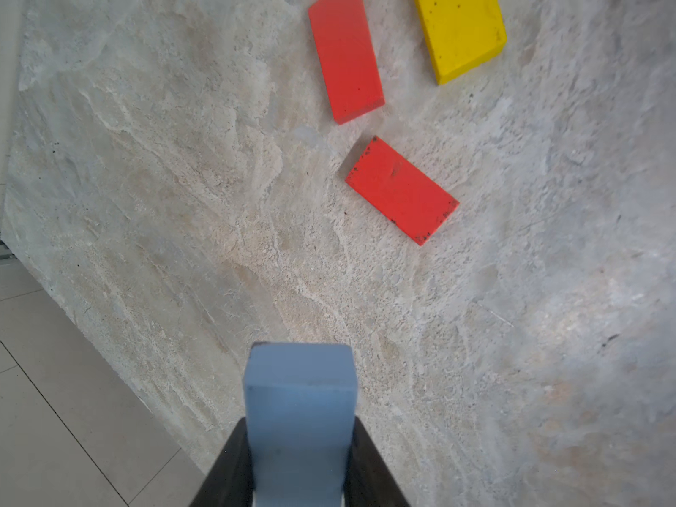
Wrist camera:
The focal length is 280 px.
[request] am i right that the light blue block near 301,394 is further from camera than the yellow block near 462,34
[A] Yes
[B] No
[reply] B
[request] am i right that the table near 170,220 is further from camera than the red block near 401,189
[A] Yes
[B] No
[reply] A
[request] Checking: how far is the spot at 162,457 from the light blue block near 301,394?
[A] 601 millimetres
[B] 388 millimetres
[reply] B
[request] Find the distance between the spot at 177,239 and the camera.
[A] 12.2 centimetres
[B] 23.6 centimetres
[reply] B
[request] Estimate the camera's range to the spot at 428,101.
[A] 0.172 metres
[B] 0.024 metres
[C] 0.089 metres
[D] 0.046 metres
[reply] A
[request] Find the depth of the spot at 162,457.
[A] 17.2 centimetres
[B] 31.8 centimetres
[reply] B
